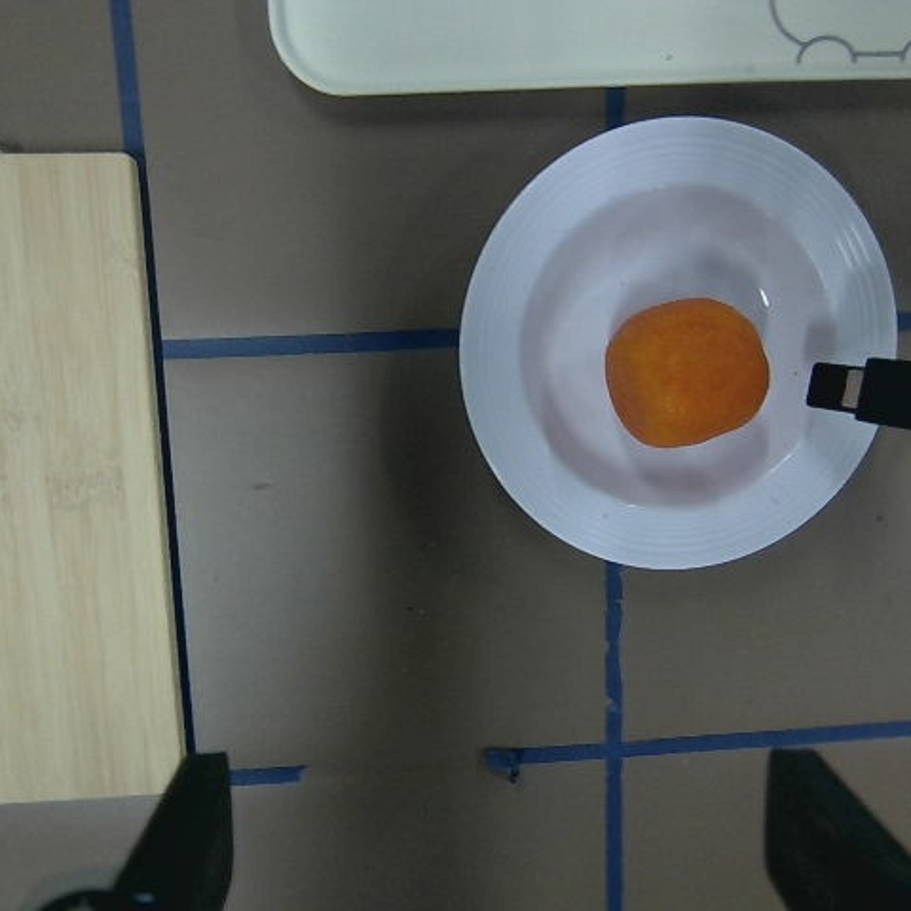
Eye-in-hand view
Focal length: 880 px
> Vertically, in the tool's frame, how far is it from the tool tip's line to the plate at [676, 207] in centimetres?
15.0 up
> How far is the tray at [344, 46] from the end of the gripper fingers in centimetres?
37.4
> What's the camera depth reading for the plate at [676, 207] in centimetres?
43.7
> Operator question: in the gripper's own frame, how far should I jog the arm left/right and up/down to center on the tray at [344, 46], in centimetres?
5.3 left, then 22.6 up
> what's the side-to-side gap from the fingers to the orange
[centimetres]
10.5 right
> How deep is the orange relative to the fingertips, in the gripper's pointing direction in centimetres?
25.1
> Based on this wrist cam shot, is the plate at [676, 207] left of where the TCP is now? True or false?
False
